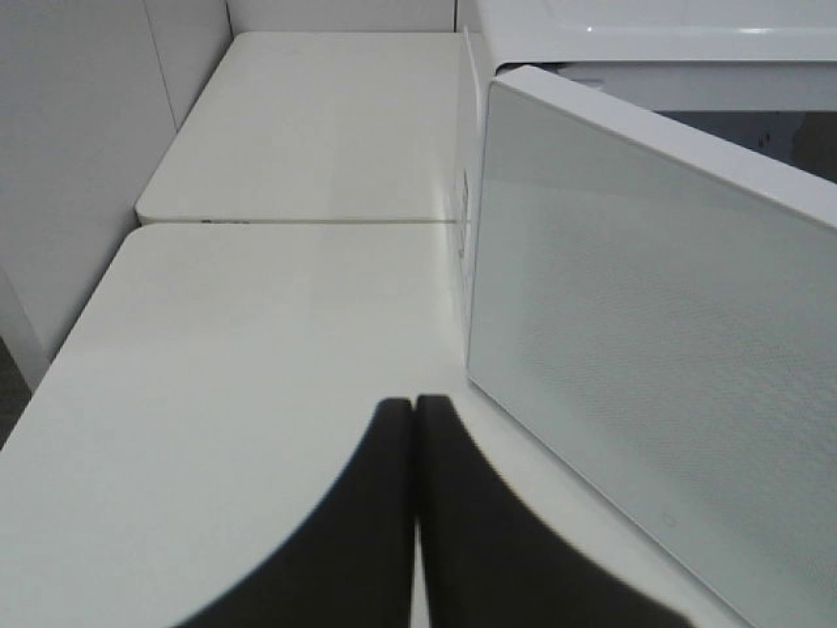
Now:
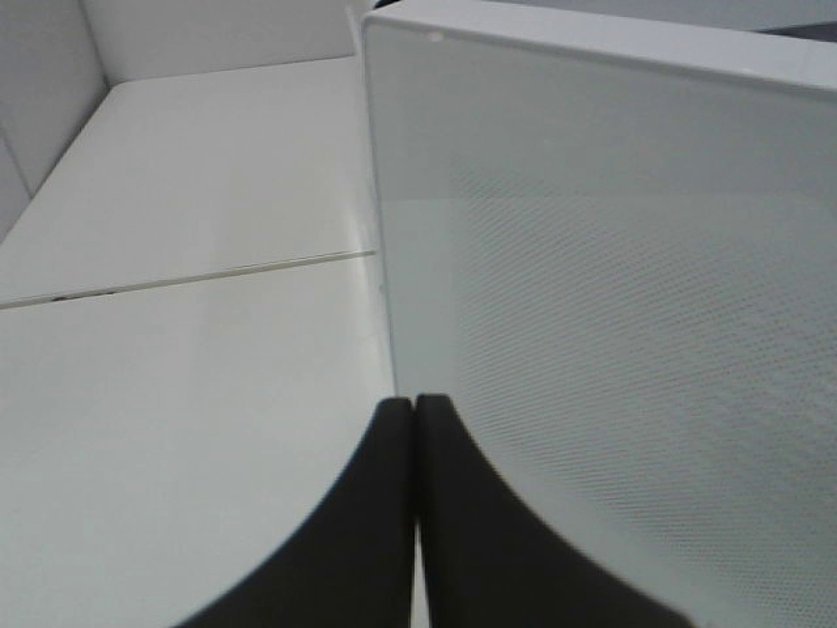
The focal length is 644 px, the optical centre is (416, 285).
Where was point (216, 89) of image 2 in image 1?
[329, 49]
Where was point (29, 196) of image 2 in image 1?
[176, 129]
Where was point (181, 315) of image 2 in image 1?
[300, 250]
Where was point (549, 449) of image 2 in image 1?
[576, 384]
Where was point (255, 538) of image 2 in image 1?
[355, 418]
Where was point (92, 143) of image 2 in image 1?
[223, 87]
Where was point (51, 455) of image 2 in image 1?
[208, 339]
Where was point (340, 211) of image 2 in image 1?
[431, 181]
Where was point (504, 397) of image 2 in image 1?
[551, 345]
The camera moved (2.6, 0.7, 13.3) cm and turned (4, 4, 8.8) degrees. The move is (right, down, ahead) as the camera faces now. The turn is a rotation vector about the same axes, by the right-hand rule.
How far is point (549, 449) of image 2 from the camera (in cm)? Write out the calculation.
Match in image 1: (576, 384)
Lens distortion: small
Without the rotation = (576, 384) rotated by (-4, -4, -8.8) degrees = (547, 406)
Parallax in y = 406 - 449 = -43 px
Pixels from centre = 406 - 285 = 121 px
Depth = (focal length * move down - pixels from centre * move ahead) / parallax = (644 * 0.7 - 121 * 13.3) / (-43) = (450.8 - 1609.3) / (-43) = -1158.5 / (-43) = 26.9 cm
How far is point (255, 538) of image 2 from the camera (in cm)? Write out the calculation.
Match in image 1: (355, 418)
Lens distortion: small
Without the rotation = (355, 418) rotated by (-4, -4, -8.8) degrees = (333, 478)
Parallax in x = 333 - 255 = 78 px
Pixels from centre = 333 - 416 = -83 px
Depth = (focal length * move right - pixels from centre * move ahead) / parallax = (644 * 2.6 - (-83) * 13.3) / 78 = (1674.4 - (-1103.9)) / 78 = 2778.3 / 78 = 35.6 cm
